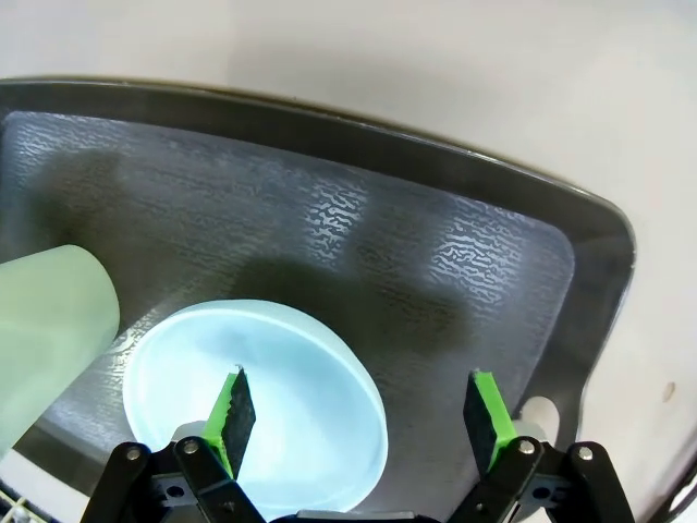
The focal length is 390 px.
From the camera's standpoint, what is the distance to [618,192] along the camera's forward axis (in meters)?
0.16

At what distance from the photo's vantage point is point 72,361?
149 mm

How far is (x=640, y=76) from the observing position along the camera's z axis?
0.14m

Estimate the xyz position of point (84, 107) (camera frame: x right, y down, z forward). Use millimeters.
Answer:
(-136, -83, 159)

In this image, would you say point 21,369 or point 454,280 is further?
point 454,280

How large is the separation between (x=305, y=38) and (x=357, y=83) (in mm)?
32

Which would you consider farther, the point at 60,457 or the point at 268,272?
the point at 60,457

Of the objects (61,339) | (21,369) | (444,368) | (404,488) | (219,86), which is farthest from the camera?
(404,488)

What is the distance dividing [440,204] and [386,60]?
0.07 meters

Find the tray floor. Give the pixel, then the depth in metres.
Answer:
[436,251], 0.174 metres

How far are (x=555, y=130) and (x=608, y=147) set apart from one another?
31 millimetres

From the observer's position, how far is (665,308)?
0.577ft

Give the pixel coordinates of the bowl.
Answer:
(256, 398)

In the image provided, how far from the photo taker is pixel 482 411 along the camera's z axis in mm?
113

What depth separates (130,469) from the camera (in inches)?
3.22

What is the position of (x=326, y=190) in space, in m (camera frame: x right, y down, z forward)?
(-0.010, -0.035, 0.170)

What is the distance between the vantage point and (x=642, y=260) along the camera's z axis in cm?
17.0

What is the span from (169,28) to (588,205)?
209mm

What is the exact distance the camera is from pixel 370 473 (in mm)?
146
